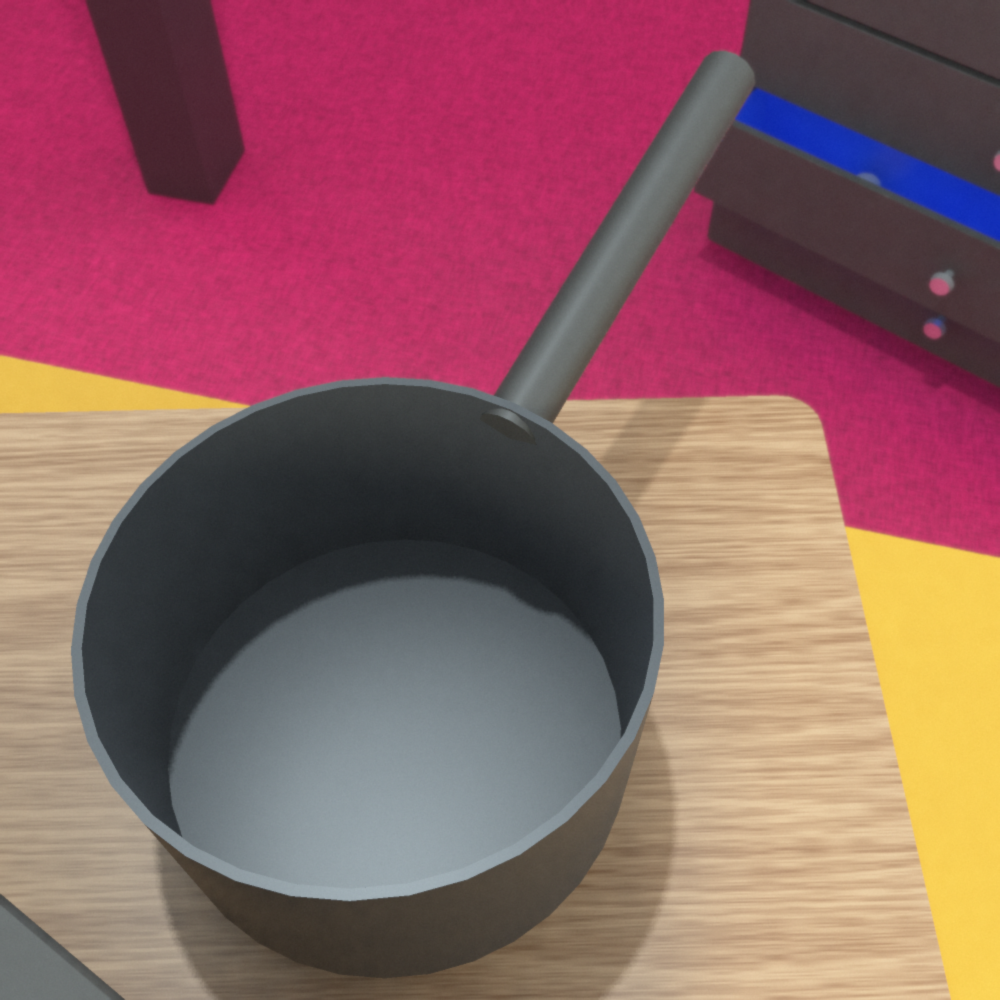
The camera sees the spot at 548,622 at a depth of 440 millimetres.
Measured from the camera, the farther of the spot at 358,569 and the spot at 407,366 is the spot at 407,366.
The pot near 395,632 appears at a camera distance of 438 millimetres.
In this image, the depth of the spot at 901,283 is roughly 1479 millimetres.
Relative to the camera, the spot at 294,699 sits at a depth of 423 millimetres.
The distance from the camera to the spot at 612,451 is 490 millimetres.
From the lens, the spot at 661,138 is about 425 millimetres away.
